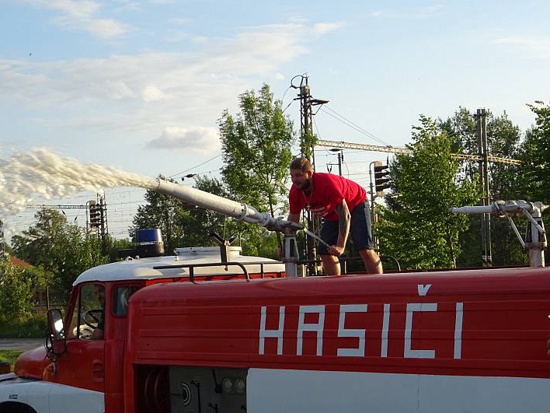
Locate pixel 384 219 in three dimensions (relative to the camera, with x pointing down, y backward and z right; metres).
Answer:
(0.55, -33.73, 4.55)

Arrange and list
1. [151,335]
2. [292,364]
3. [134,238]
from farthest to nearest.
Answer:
[134,238], [151,335], [292,364]

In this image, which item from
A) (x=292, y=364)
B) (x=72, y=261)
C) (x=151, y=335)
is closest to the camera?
(x=292, y=364)

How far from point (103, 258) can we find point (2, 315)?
6.65 metres

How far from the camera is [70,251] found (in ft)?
146

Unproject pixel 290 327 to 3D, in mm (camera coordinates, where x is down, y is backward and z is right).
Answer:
(868, -5827, 114)

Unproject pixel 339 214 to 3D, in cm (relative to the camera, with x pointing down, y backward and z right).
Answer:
(7, -758, 60)

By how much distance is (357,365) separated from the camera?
213 inches

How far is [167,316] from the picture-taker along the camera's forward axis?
6.65m

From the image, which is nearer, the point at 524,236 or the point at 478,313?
the point at 478,313

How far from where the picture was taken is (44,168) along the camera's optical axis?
302 inches

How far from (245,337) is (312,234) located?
148 centimetres

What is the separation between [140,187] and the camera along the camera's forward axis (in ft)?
25.3

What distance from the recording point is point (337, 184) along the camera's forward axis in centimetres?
768

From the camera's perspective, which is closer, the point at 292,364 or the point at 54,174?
the point at 292,364

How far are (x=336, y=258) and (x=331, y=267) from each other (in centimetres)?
10

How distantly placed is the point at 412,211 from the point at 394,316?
25.2 m

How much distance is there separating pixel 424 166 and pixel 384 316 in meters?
26.1

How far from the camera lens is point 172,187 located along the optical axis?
7612mm

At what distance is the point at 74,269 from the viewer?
4433 cm

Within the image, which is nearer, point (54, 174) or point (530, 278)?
point (530, 278)

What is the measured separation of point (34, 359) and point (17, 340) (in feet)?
113

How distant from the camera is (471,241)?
62.8 metres
